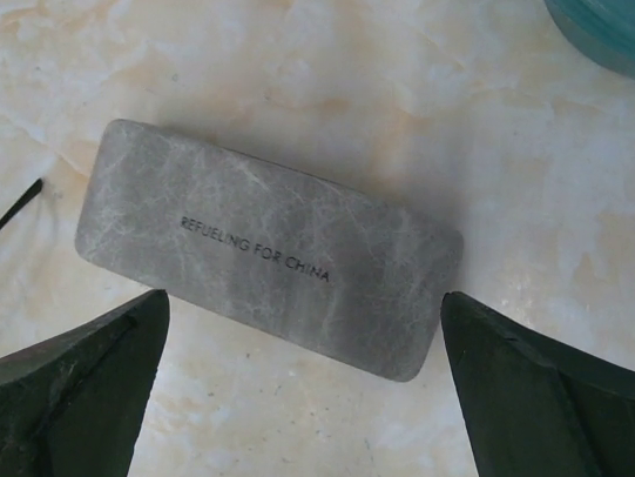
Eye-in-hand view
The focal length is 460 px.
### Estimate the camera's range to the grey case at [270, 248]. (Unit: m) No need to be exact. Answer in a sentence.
The camera sees the grey case at [270, 248] at a depth of 0.18 m.

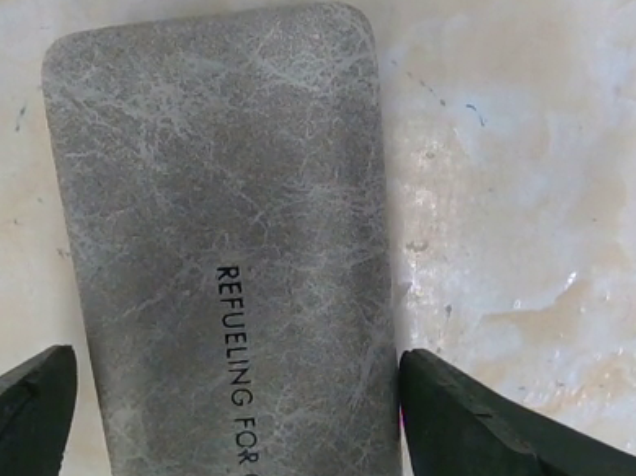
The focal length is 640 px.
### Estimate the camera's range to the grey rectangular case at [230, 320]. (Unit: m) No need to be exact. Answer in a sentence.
The camera sees the grey rectangular case at [230, 320] at a depth of 0.13 m.

